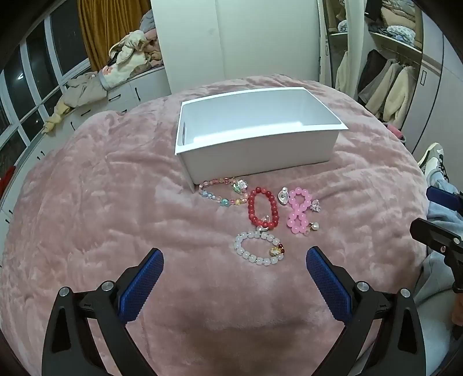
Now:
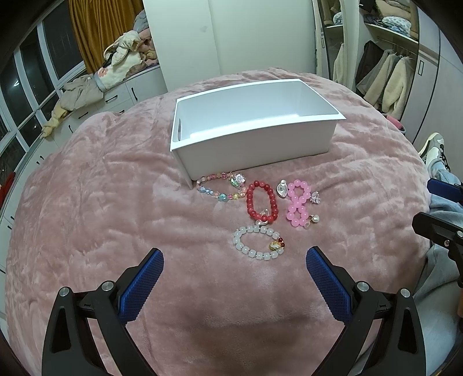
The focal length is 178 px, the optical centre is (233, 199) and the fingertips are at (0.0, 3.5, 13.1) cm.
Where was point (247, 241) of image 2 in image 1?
[248, 246]
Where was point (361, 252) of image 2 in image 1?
[359, 260]
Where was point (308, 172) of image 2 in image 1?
[309, 180]
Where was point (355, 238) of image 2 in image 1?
[353, 246]
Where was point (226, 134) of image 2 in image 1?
[231, 141]
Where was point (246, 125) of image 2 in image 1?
[251, 132]
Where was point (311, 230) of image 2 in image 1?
[310, 238]
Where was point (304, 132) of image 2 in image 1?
[307, 141]
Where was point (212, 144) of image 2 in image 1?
[217, 150]
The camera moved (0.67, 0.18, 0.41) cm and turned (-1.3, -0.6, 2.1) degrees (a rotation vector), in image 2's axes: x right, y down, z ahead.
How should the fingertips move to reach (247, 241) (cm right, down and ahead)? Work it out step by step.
Same point in image 1: (248, 246)
Lens distortion: small
Without the rotation = (248, 246) rotated by (1.3, 0.6, -2.1) degrees = (251, 241)
Disparity in x = 251 - 247 = 4 px, too small to triangulate
Depth ~ 24.3 cm
Right of the camera = (x - centre x) * depth / focal length = (247 - 233) * 24.3 / 178 = 1.9 cm
Down from the camera = (y - centre y) * depth / focal length = (241 - 199) * 24.3 / 178 = 5.7 cm
Offset = (right, down, depth) - fingertips = (1.9, 5.7, 24.3) - (0.0, 3.5, 13.1) = (1.9, 2.2, 11.2) cm
Between the fingers? no
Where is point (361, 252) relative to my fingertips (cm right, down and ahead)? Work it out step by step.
Same point in image 1: (359, 260)
Lens distortion: too large to triangulate
Depth ~ 19.8 cm
Right of the camera ~ 18.4 cm
Down from the camera ~ 7.5 cm
Offset = (right, down, depth) - fingertips = (18.4, 7.5, 19.8) - (0.0, 3.5, 13.1) = (18.4, 4.0, 6.7) cm
Between the fingers? no
